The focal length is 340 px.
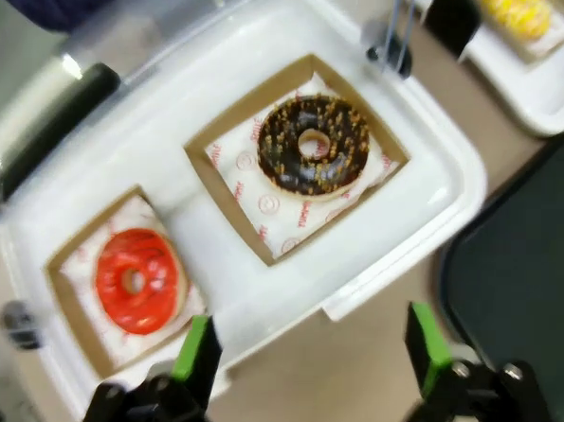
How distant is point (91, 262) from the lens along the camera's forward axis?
30.6cm

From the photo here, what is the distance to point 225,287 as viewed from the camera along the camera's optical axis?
290mm

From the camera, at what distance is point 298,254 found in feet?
0.934

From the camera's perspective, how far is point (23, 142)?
0.353 ft

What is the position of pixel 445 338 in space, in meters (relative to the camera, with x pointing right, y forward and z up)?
(0.142, 0.260, -0.110)

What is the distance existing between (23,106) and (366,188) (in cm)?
41.9

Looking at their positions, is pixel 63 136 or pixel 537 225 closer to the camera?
pixel 63 136

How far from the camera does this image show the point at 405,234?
274mm

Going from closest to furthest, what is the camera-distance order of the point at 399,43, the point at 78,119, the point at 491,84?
the point at 78,119 → the point at 399,43 → the point at 491,84

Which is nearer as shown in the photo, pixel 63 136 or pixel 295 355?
pixel 63 136

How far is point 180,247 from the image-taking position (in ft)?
0.992

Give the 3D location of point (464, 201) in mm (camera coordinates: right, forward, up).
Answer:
(151, 255, 10)

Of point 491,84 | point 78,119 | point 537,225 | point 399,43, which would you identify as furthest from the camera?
point 491,84

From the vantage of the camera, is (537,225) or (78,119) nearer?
(78,119)

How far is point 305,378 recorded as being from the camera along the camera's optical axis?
271 millimetres

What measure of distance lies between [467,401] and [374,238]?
0.200m

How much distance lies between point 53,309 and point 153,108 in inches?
9.76

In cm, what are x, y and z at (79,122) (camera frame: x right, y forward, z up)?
(-8.0, 11.6, 3.6)

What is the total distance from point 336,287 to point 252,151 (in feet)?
0.462

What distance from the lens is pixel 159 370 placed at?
0.102 meters

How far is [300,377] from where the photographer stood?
0.892ft

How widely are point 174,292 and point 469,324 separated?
0.832 feet

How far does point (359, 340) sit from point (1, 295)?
0.447 metres
